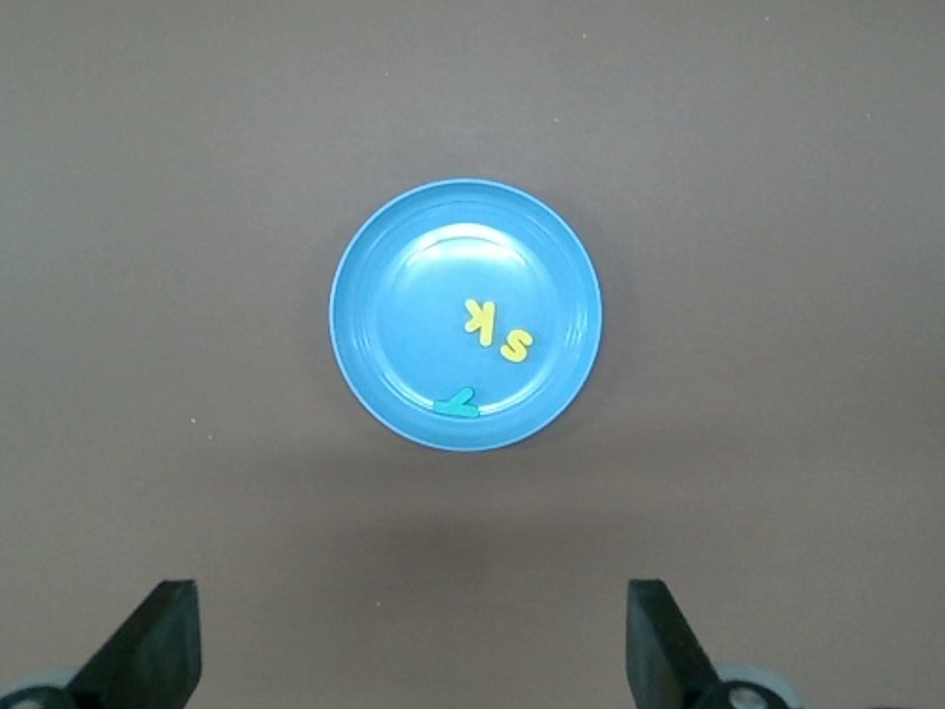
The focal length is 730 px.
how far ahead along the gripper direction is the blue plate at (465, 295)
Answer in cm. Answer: 38.4 centimeters.
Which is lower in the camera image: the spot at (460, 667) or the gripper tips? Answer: The spot at (460, 667).
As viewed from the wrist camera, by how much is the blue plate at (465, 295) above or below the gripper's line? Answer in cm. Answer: Up 4.8 centimeters.
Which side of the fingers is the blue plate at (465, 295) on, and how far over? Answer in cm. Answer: Right 1.3 centimeters.
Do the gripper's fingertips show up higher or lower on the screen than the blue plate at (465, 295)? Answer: Lower.
